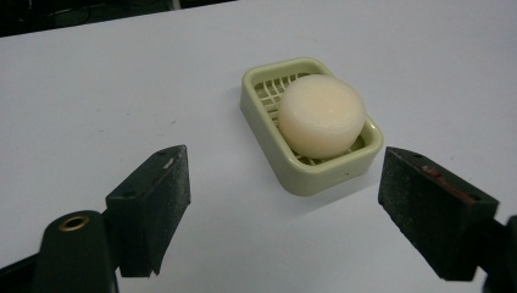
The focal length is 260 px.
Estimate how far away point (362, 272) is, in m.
0.18
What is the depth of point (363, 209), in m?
0.21
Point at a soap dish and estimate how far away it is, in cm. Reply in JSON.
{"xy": [307, 175], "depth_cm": 18.7}
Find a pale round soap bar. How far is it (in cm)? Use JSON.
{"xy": [322, 112], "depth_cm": 19.1}
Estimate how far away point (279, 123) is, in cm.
20.3
